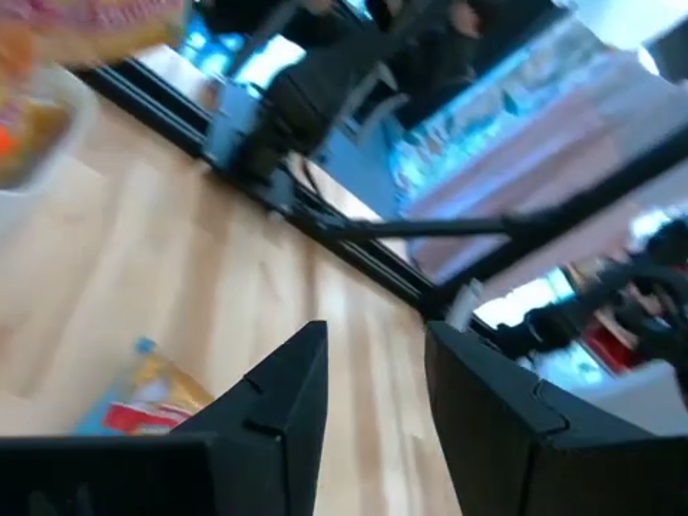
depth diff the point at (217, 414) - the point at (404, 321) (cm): -64
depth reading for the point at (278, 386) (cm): 7
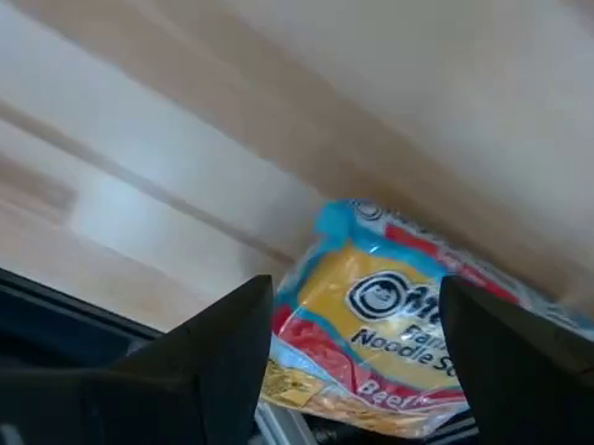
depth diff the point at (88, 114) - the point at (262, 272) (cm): -4
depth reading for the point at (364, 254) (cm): 12
